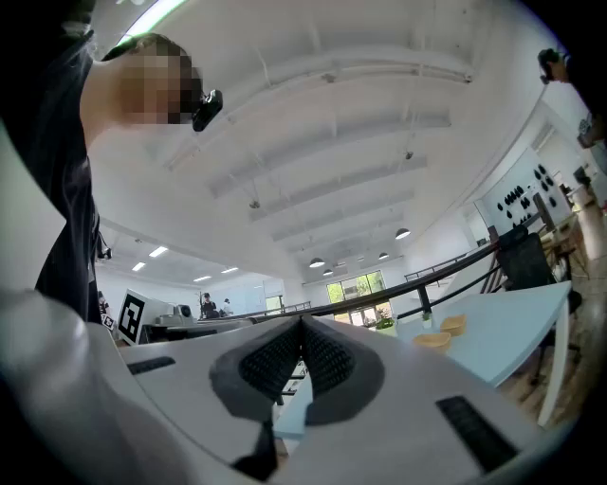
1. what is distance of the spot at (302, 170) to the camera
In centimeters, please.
298.0 cm.
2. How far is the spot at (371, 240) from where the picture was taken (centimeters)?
623.0 cm.
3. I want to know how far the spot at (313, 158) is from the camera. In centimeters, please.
274.3 cm.
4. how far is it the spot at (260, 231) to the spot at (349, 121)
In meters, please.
3.730 m.
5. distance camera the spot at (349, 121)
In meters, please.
2.040 m.
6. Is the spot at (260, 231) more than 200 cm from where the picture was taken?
Yes.
